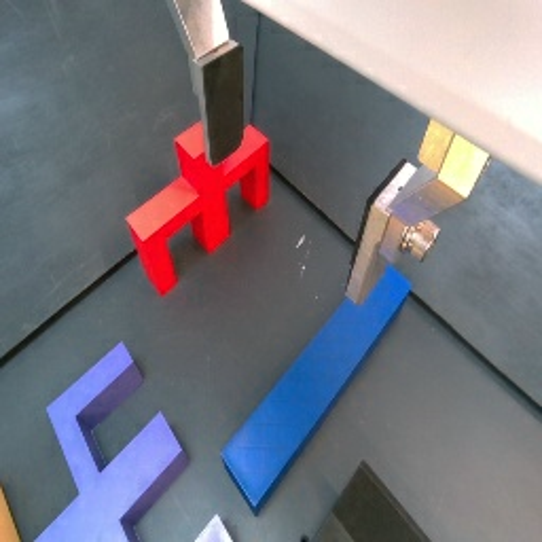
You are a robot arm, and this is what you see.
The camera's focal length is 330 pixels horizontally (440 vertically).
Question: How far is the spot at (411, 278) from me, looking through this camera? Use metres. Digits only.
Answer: 0.339

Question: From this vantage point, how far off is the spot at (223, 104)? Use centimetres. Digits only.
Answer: 14.1

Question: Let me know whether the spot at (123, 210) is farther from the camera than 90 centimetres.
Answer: no

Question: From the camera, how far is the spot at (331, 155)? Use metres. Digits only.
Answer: 0.380

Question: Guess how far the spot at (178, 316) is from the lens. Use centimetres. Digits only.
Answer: 33.3

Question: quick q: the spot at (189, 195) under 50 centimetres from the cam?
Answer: yes

